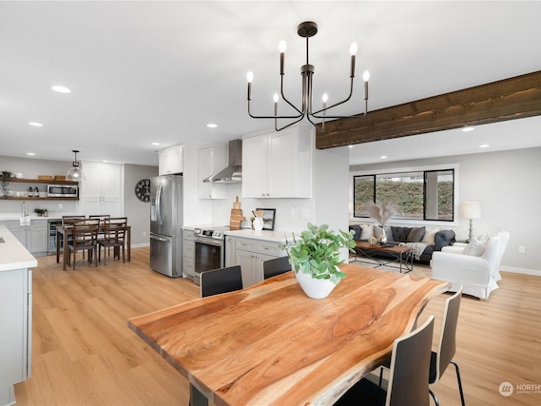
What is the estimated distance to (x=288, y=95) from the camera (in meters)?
2.68

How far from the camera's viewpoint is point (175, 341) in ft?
3.58

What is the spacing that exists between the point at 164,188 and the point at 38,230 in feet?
12.6

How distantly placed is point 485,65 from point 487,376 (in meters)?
2.29

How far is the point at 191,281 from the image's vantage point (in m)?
4.68

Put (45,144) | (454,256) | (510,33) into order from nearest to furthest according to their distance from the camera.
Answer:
(510,33) → (454,256) → (45,144)

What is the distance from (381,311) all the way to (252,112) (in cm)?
247

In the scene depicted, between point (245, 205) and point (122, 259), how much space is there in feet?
11.5

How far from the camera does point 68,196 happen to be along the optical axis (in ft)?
24.0

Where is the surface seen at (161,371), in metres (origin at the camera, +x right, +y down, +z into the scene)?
(-0.84, 1.30, 2.23)

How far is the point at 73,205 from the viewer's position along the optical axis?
7618 millimetres

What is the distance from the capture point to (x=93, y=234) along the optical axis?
220 inches

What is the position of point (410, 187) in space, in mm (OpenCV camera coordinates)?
(3375, -367, 7108)

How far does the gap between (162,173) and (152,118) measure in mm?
2313

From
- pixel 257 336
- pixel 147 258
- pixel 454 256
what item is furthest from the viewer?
pixel 147 258

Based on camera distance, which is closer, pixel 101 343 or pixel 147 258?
pixel 101 343

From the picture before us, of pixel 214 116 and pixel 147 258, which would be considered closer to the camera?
pixel 214 116

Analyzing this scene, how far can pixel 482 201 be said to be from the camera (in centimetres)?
590

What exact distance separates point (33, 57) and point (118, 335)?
244cm

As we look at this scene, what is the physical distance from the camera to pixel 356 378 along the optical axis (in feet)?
3.06

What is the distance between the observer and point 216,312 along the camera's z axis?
1.38m

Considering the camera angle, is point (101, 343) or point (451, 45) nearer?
point (451, 45)

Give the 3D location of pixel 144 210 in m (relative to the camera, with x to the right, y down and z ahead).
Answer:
(-3.63, 0.22, 8.28)
